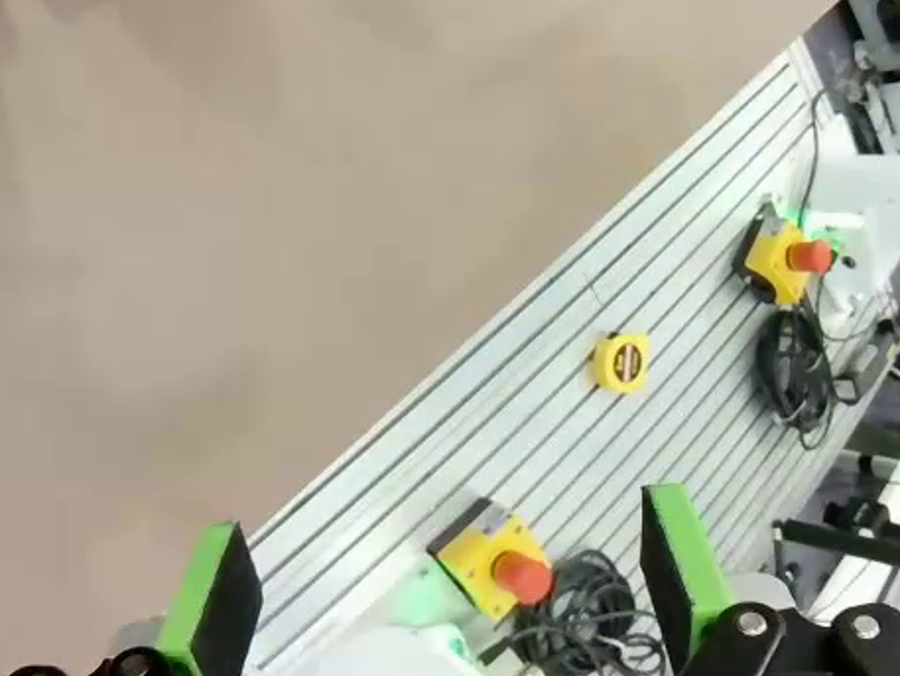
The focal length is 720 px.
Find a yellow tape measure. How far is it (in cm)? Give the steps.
Position in the image: (619, 365)
Edge pixels: (620, 334), (620, 391)
Size in pixels = 391 − 334 = 57 px
Physical size ≈ 5.7 cm
Distance = focal length × physical size ÷ size in pixels = 720 × 5.7 ÷ 57 = 72.0 cm
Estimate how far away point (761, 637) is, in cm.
8.9
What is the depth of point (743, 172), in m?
0.80
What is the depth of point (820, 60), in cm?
221.9
